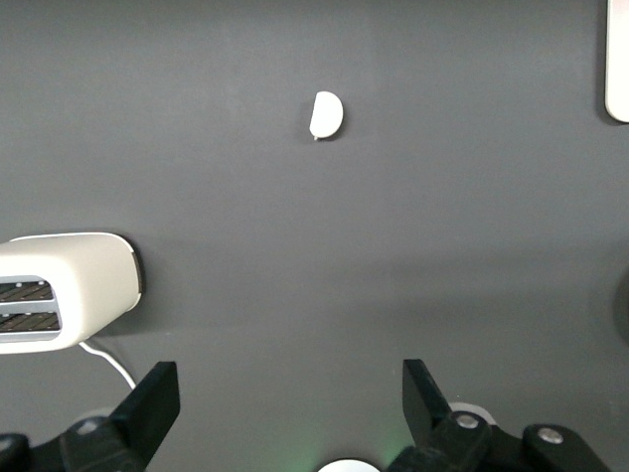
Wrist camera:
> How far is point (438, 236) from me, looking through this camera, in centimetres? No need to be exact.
Roughly 60 centimetres.
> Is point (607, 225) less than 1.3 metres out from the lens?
Yes
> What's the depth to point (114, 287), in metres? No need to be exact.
The camera is 0.56 metres from point (114, 287).
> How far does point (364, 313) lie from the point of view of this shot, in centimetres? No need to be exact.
63 centimetres from the camera.
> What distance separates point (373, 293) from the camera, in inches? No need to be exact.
Close to 24 inches.
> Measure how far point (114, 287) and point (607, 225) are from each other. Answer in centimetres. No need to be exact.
I get 74 centimetres.
